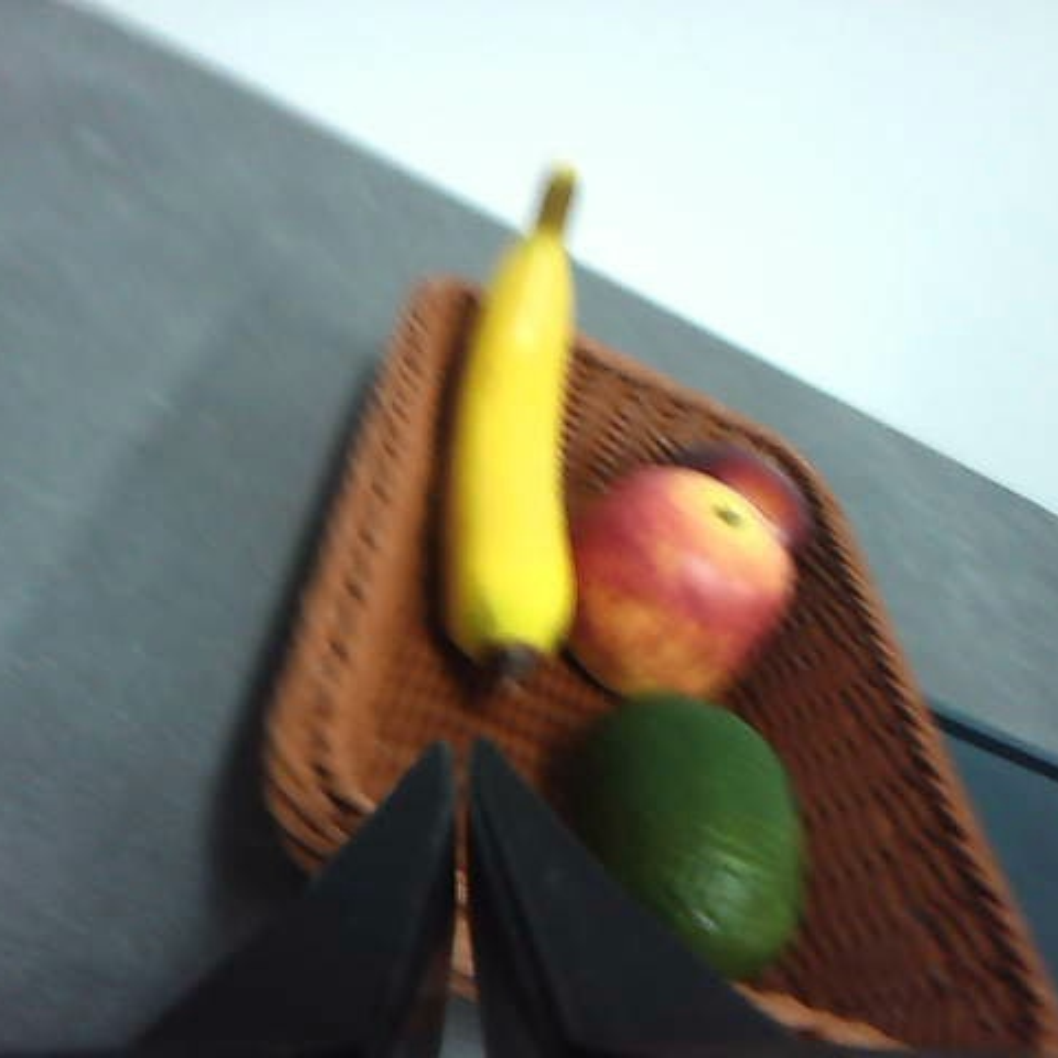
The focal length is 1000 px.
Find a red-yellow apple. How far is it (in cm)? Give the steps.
Location: (726, 461)
Endpoints: (705, 446), (809, 527)
Apparent size = √((809 − 705)² + (527 − 446)²) = 132 px
Real size ≈ 4.8 cm
Distance = focal length × real size / apparent size = 1000 × 4.8 / 132 = 36.4 cm
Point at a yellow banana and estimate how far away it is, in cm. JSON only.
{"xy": [512, 589], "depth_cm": 27.9}
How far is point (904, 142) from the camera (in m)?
0.65
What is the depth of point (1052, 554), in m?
0.72
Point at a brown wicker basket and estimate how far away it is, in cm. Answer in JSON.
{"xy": [913, 948], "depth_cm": 26.0}
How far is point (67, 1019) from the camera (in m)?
0.19
